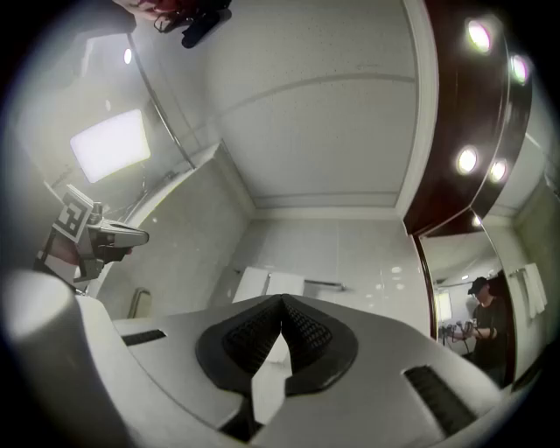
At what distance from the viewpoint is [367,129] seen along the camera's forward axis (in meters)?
0.466

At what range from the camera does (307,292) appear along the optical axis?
611 mm

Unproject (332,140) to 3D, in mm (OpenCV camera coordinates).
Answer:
(247, -416, 560)

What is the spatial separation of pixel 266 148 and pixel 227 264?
78.4cm

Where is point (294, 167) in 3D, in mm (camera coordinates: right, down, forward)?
(75, -337, 733)

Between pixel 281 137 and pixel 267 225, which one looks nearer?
pixel 281 137

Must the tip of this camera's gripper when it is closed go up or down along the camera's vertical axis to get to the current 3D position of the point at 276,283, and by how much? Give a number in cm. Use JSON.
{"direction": "down", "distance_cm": 22.9}

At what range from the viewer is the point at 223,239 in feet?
2.739

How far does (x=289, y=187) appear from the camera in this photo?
0.854m

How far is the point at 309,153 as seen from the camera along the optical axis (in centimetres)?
64.5

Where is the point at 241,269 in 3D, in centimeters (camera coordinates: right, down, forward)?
(-24.8, 27.4, 76.8)

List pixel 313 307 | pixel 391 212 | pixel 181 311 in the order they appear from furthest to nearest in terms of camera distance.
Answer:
pixel 391 212, pixel 181 311, pixel 313 307

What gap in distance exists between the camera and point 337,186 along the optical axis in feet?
2.460

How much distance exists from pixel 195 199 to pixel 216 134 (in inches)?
16.43

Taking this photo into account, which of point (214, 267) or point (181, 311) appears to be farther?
point (214, 267)

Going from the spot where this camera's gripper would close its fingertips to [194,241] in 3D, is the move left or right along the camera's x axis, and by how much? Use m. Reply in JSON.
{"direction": "left", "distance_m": 0.458}

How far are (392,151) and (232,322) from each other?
838mm

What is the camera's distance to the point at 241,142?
680mm

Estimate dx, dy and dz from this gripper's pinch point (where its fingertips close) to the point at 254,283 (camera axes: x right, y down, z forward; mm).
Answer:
(-133, 242, 528)

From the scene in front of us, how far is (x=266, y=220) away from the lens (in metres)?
1.055

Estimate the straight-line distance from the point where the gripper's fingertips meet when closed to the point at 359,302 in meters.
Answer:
0.622

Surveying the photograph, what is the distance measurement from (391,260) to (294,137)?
0.825 meters

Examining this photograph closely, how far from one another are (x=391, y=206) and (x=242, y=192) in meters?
1.058

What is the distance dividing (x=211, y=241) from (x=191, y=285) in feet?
0.900

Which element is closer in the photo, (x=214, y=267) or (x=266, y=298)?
(x=266, y=298)

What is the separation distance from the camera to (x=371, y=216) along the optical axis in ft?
2.575

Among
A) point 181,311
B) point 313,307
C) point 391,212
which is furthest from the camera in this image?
point 391,212
